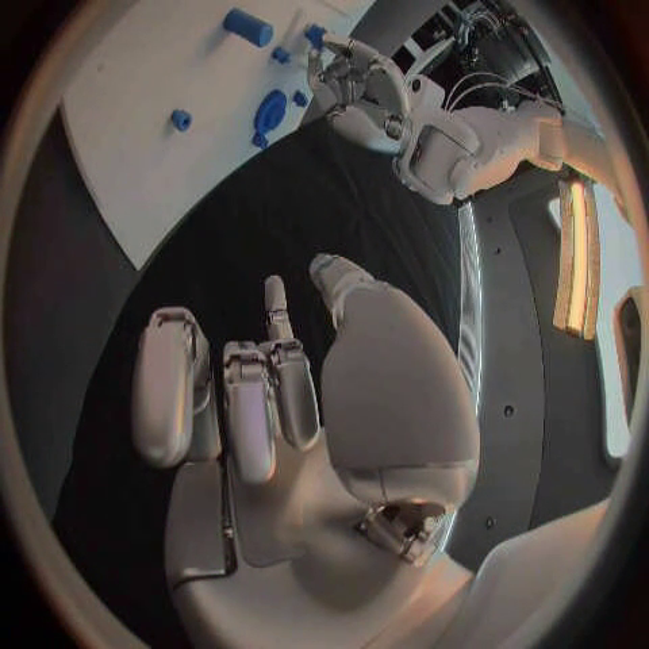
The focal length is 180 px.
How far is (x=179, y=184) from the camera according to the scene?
152 mm
